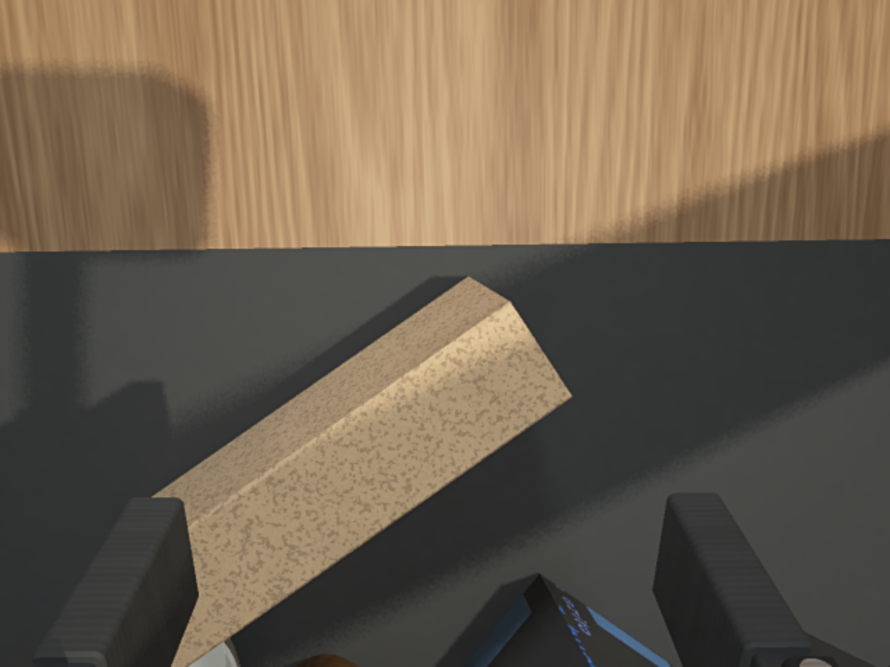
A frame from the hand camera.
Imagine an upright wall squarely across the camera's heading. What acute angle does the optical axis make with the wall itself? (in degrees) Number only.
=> 14
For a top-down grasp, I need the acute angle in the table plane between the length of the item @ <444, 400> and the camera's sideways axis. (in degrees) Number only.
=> 34
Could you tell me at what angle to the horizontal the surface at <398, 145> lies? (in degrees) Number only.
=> 0
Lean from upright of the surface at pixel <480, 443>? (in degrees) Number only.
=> 90
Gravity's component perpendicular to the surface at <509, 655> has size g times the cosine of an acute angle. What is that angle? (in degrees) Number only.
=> 90
